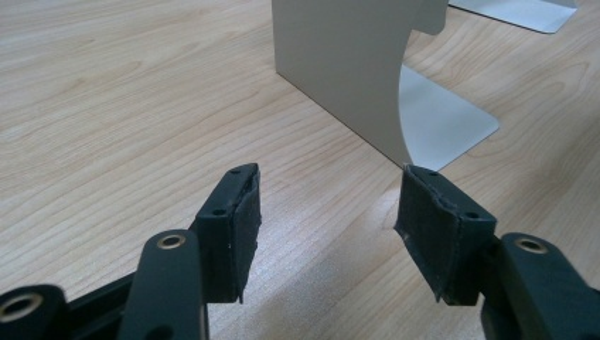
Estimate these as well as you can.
Which of pixel (x=33, y=19) and pixel (x=358, y=227) is at the greater distance from the camera?
pixel (x=33, y=19)
Which is further into the scene, pixel (x=38, y=282) or pixel (x=163, y=189)?
pixel (x=163, y=189)
Depth reading at pixel (x=570, y=224), in centimetres? A rough figure will do.
around 15 centimetres
